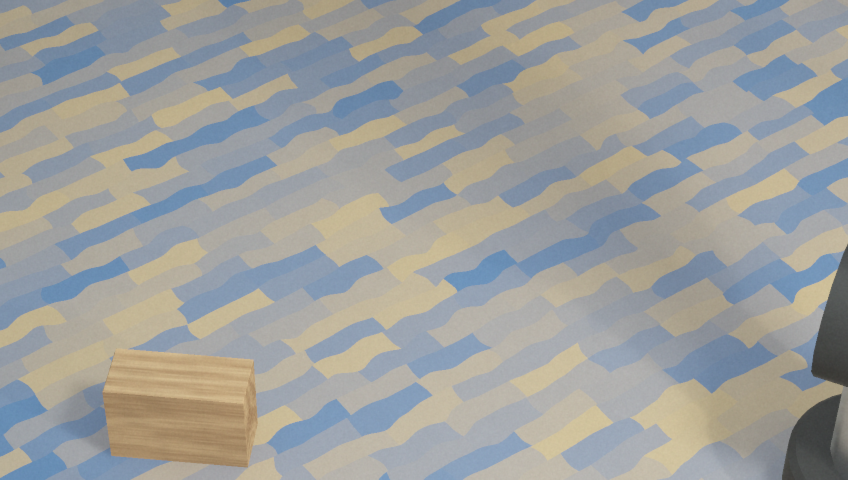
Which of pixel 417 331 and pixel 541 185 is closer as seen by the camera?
pixel 417 331

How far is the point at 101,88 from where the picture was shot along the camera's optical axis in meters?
1.441

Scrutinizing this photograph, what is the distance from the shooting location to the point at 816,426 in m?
1.154

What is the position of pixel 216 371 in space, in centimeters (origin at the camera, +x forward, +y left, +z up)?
(115.3, 12.0, -7.6)

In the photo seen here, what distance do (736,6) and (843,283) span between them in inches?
20.73

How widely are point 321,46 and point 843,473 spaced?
0.550 metres

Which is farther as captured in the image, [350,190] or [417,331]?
[350,190]

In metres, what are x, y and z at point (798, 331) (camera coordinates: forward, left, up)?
(1.262, -0.237, -0.058)

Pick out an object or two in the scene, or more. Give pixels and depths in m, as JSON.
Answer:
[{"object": "block", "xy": [181, 407], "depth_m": 1.143}]

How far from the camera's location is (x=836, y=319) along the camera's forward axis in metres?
1.039

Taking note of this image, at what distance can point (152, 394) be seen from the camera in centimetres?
113.9

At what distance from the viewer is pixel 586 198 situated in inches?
53.38

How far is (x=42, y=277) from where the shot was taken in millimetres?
1292

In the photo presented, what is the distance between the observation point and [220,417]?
1.145 meters

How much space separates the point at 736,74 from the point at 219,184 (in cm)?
39.1

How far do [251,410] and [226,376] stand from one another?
0.100 ft

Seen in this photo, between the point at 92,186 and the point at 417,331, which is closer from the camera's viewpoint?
the point at 417,331

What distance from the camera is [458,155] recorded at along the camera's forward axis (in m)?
1.389
